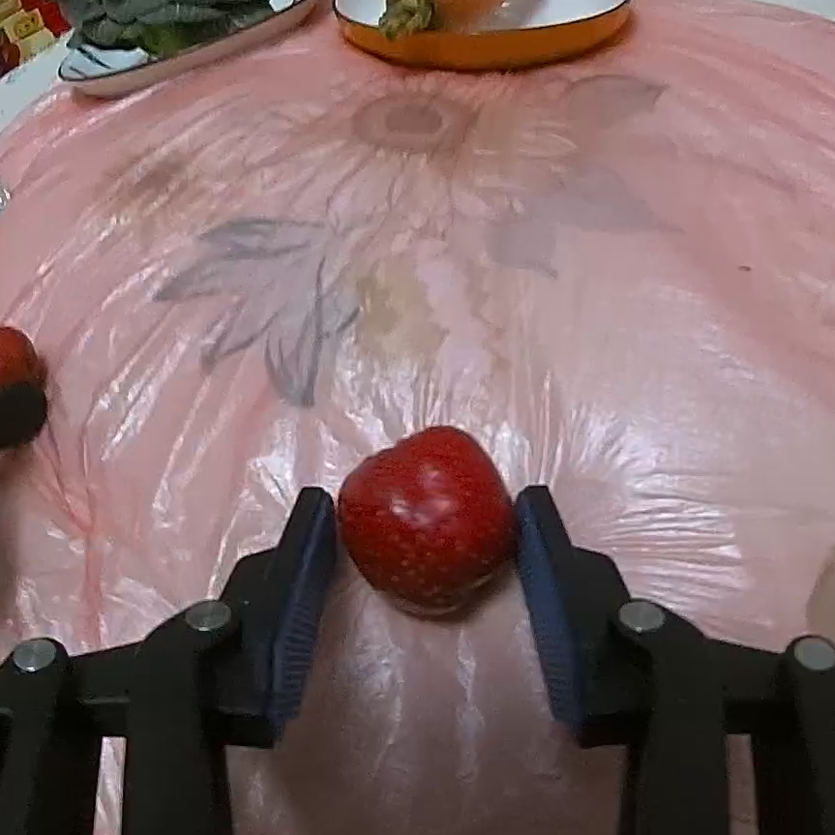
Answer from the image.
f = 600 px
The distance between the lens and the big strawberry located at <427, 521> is 0.100 m.
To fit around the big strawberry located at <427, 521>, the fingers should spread 0.031 m.
